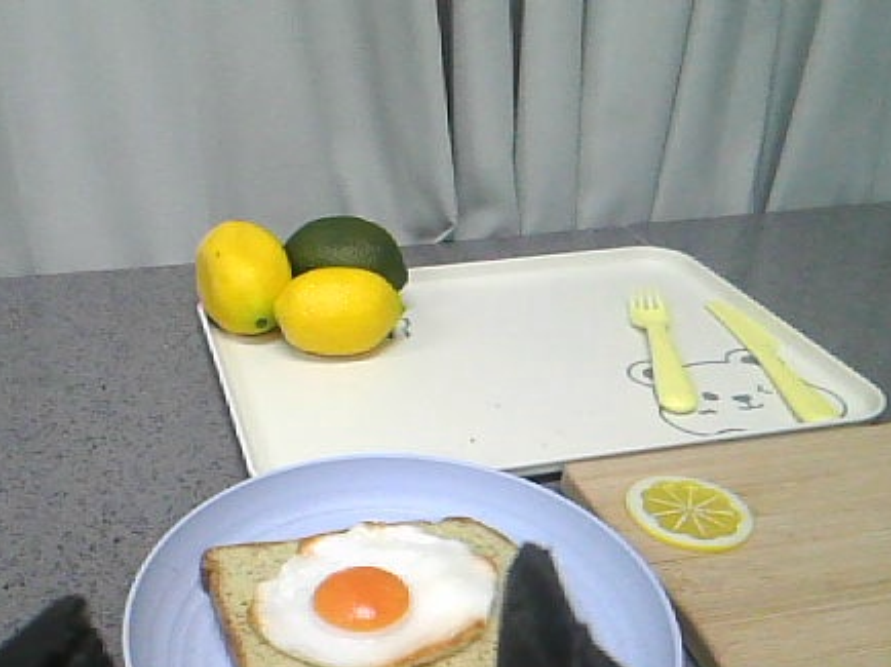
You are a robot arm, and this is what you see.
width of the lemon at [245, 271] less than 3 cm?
No
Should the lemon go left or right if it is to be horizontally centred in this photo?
Right
